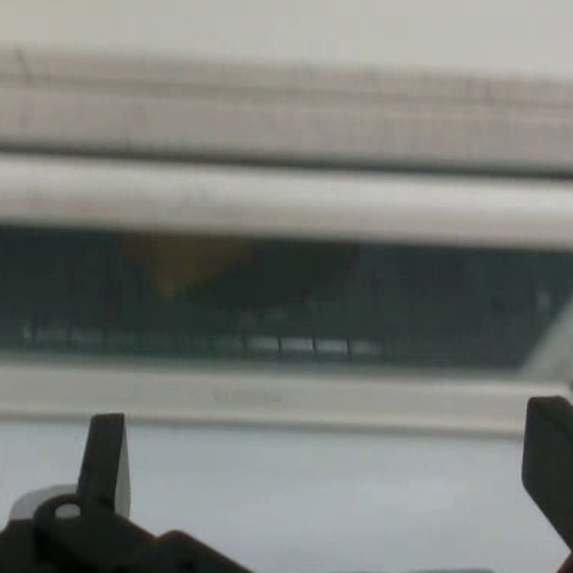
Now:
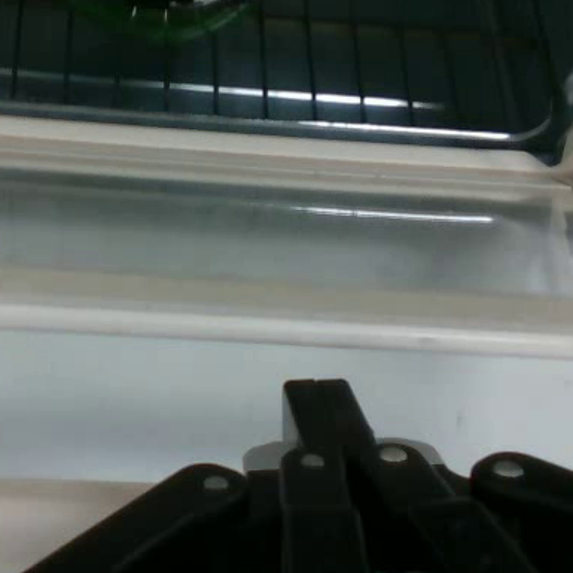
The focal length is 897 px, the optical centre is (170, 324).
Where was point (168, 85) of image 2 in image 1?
[244, 346]
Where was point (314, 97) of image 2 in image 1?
[352, 352]
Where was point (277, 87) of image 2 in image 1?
[324, 344]
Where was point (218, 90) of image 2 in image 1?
[281, 343]
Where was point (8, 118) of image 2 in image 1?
[134, 384]
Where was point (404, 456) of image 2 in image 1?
on the gripper
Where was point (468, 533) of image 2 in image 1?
on the gripper
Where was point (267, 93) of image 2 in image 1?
[316, 349]
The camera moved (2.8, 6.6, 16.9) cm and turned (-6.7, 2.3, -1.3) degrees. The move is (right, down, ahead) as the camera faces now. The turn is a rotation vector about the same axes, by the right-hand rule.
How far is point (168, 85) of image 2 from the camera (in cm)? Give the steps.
Same point in image 1: (244, 346)
Lens distortion: small
Without the rotation = (244, 346) rotated by (6.7, -2.3, 1.3) degrees = (209, 242)
Parallax in y = 242 − 85 = 157 px
Pixels from centre = 242 − 324 = -82 px
Depth = (focal length × move down − pixels from centre × move ahead) ÷ parallax = (897 × 6.6 − (-82) × 16.9) ÷ 157 = (5920.2 − (-1385.8)) ÷ 157 = 7306 ÷ 157 = 46.5 cm
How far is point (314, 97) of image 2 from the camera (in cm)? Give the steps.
Same point in image 1: (352, 352)
Lens distortion: small
Without the rotation = (352, 352) rotated by (6.7, -2.3, 1.3) degrees = (316, 251)
Parallax in y = 251 − 97 = 154 px
Pixels from centre = 251 − 324 = -73 px
Depth = (focal length × move down − pixels from centre × move ahead) ÷ parallax = (897 × 6.6 − (-73) × 16.9) ÷ 154 = (5920.2 − (-1233.7)) ÷ 154 = 7153.9 ÷ 154 = 46.5 cm
